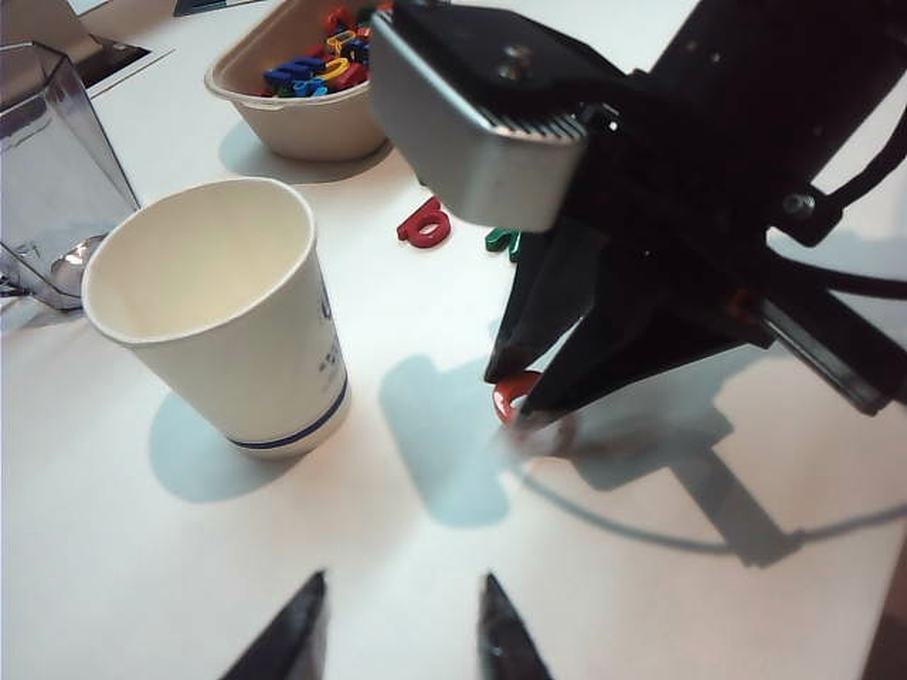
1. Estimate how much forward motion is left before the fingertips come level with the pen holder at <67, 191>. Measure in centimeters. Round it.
21 centimeters
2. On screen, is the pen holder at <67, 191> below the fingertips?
no
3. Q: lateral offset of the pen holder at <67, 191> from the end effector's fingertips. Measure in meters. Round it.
0.16 meters to the left
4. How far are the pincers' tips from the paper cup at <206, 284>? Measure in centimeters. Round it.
18 centimeters
